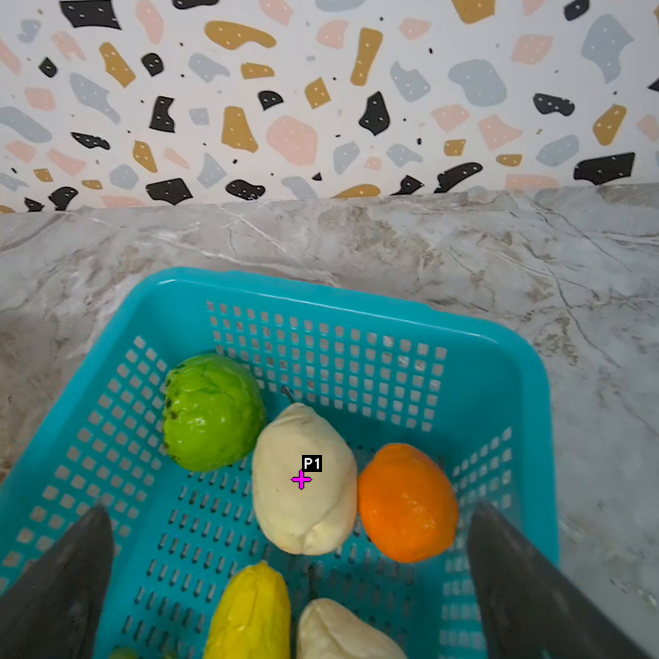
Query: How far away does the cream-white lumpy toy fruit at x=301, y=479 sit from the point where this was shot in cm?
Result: It's roughly 23.8 centimeters from the lens.
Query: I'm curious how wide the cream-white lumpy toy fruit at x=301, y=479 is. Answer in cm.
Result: Probably around 6.3 centimeters.
